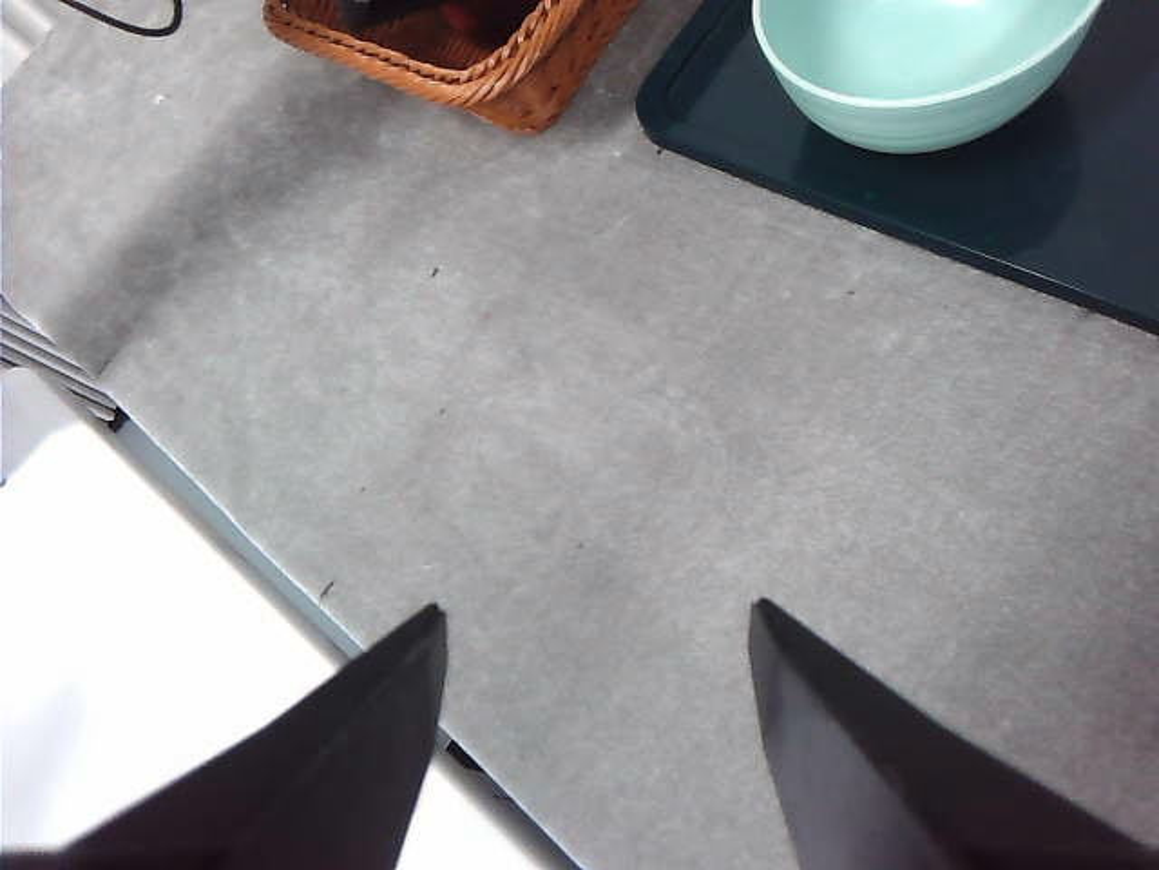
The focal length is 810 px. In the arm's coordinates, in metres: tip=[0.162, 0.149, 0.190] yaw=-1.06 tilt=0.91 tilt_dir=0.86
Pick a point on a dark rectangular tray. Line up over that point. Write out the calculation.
Dark rectangular tray: pixel (1044, 203)
Spot straight below the gripper: (804, 745)
Gap right in the image ≈ 0.108 m
Gap up in the image ≈ 0.182 m
Image right, in the arm's axes = (cos(yaw), sin(yaw)) = (cos(-1.06), sin(-1.06)) = (0.489, -0.872)
Image up, in the arm's axes = (-sin(yaw), cos(yaw)) = (0.872, 0.489)
Move = gap right · image right + gap up · image up = 0.108 · (0.489, -0.872) + 0.182 · (0.872, 0.489) = (0.212, -0.005) m
Goal = tip + move = (0.162, 0.149) + (0.212, -0.005) = (0.374, 0.144) m
Distance to move = √(0.212² + (-0.005)²) = 0.212 m
Lined up before the move (within 0.02 m)? 0.212 ≥ 0.02, so no
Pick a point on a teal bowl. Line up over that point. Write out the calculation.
Teal bowl: pixel (902, 77)
Spot straight below the gripper: (804, 745)
Gap right in the image ≈ 0.070 m
Gap up in the image ≈ 0.256 m
Image right, in the arm's axes = (cos(yaw), sin(yaw)) = (cos(-1.06), sin(-1.06)) = (0.489, -0.872)
Image up, in the arm's axes = (-sin(yaw), cos(yaw)) = (0.872, 0.489)
Move = gap right · image right + gap up · image up = 0.070 · (0.489, -0.872) + 0.256 · (0.872, 0.489) = (0.257, 0.064) m
Goal = tip + move = (0.162, 0.149) + (0.257, 0.064) = (0.419, 0.213) m
Distance to move = √(0.257² + 0.064²) = 0.265 m
Lined up before the move (within 0.02 m)? 0.265 ≥ 0.02, so no
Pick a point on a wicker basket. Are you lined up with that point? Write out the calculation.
Wicker basket: pixel (520, 82)
Spot straight below the gripper: (804, 745)
Gap right in the image ≈ -0.079 m
Gap up in the image ≈ 0.261 m
Image right, in the arm's axes = (cos(yaw), sin(yaw)) = (cos(-1.06), sin(-1.06)) = (0.489, -0.872)
Image up, in the arm's axes = (-sin(yaw), cos(yaw)) = (0.872, 0.489)
Move = gap right · image right + gap up · image up = -0.079 · (0.489, -0.872) + 0.261 · (0.872, 0.489) = (0.189, 0.197) m
Goal = tip + move = (0.162, 0.149) + (0.189, 0.197) = (0.351, 0.346) m
Distance to move = √(0.189² + 0.197²) = 0.273 m
Lined up (within 0.02 m)? 0.273 ≥ 0.02, so no
